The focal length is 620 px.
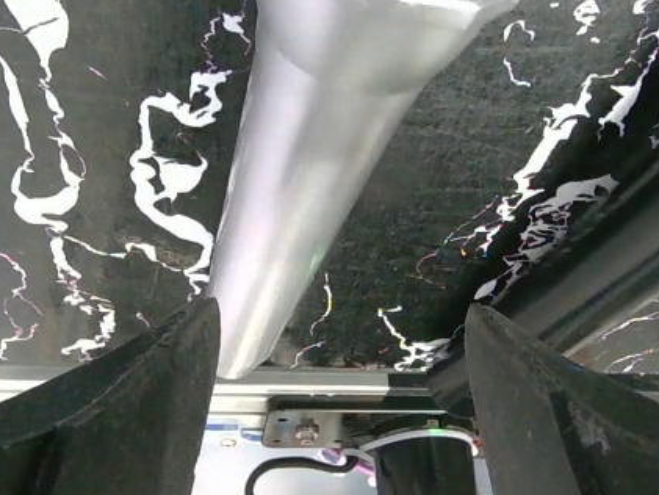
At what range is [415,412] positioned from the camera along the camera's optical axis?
1.214 ft

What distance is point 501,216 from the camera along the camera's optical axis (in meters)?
0.220

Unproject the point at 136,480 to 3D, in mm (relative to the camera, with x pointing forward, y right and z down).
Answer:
(94, -29, 35)

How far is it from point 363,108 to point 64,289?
170 mm

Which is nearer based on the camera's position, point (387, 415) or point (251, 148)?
point (251, 148)

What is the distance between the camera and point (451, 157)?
0.193m

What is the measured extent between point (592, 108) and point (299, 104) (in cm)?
9.8

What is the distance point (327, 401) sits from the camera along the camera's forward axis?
0.361 metres

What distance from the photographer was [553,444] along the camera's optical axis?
0.283 ft

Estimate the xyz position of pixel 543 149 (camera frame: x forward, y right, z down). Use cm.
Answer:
(19.2, 6.8, -3.1)

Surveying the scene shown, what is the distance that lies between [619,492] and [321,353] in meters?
0.245

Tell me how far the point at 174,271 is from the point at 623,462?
0.651 feet

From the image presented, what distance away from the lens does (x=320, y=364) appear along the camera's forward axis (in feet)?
1.037

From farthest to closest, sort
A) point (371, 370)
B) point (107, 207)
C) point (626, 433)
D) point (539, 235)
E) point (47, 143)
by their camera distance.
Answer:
point (371, 370)
point (539, 235)
point (107, 207)
point (47, 143)
point (626, 433)

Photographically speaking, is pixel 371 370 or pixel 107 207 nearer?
pixel 107 207

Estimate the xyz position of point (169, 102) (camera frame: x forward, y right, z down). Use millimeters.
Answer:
(170, -44, -40)

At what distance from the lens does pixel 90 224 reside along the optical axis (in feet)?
0.701

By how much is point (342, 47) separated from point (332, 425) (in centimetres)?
31.1

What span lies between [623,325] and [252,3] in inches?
9.52

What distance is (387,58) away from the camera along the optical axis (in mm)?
114

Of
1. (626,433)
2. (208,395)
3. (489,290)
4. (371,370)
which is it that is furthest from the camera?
(371,370)

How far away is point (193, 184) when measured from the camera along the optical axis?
0.198 metres

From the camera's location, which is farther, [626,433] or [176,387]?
[176,387]
